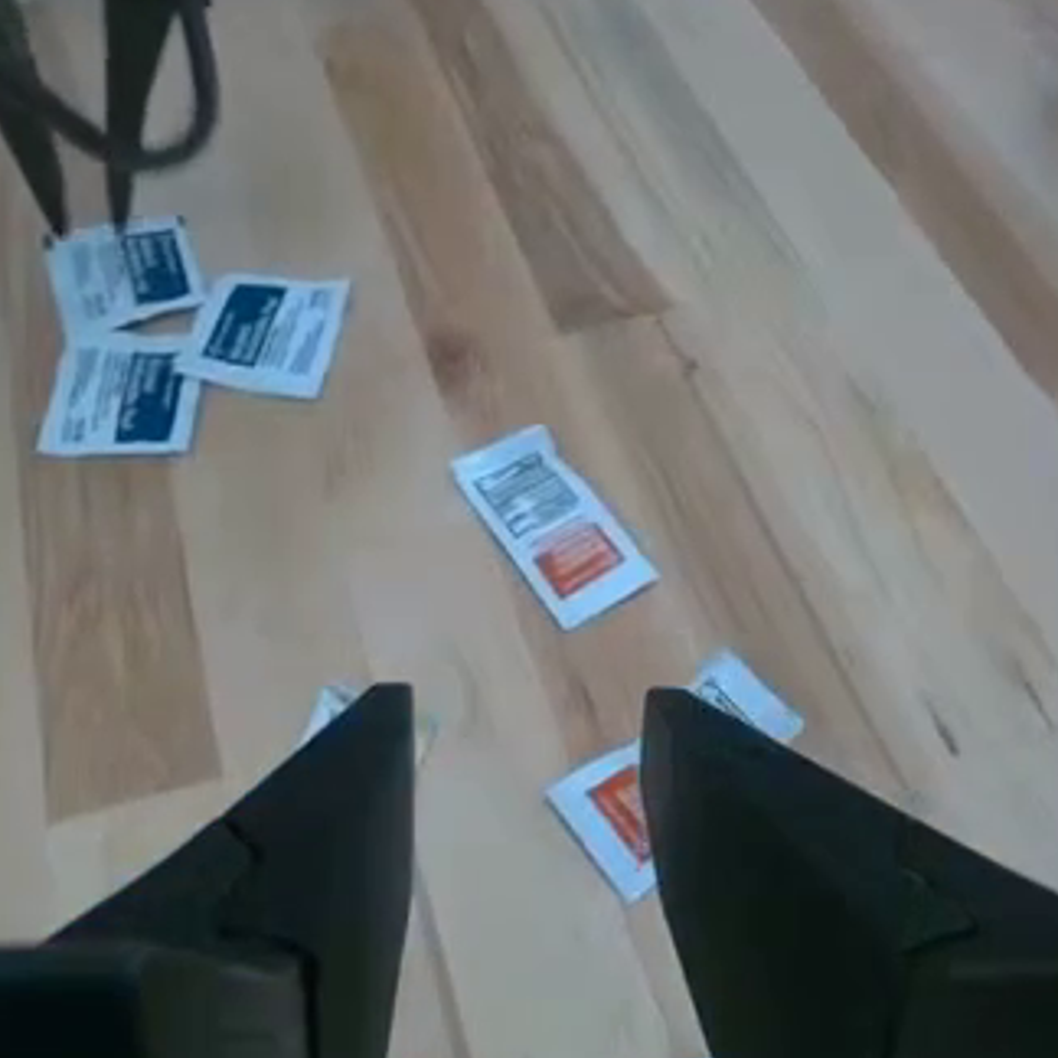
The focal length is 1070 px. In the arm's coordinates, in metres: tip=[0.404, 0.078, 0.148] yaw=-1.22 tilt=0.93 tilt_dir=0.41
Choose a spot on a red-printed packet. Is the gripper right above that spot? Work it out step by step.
Red-printed packet: pixel (563, 537)
Going straight down, the gripper lands at: (530, 998)
Gap right in the image ≈ 0.015 m
Gap up in the image ≈ 0.121 m
Image right, in the arm's axes = (cos(yaw), sin(yaw)) = (cos(-1.22), sin(-1.22)) = (0.344, -0.939)
Image up, in the arm's axes = (-sin(yaw), cos(yaw)) = (0.939, 0.344)
Move = gap right × image right + gap up × image up = 0.015 × (0.344, -0.939) + 0.121 × (0.939, 0.344) = (0.119, 0.028) m
Goal = tip + move = (0.404, 0.078) + (0.119, 0.028) = (0.523, 0.106) m
Length of the move = √(0.119² + 0.028²) = 0.122 m
Lined up (within 0.02 m)? 0.122 ≥ 0.02, so no
